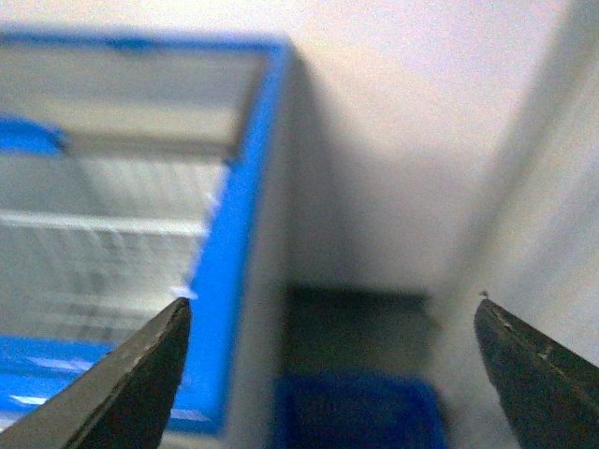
measured depth of the surface at (583, 402):
2.6 inches.
range delta the surface at (249, 155) minus the surface at (506, 407):
11.9 inches.
sensor-to-surface at (117, 417) distance:
2.6 inches.
lens-to-surface at (133, 433) distance:
2.8 inches.
measured depth of the surface at (65, 405):
2.5 inches.
the surface at (236, 205) z-depth:
13.5 inches.
point-to-point distance the surface at (583, 402)–the surface at (65, 405):
3.6 inches.
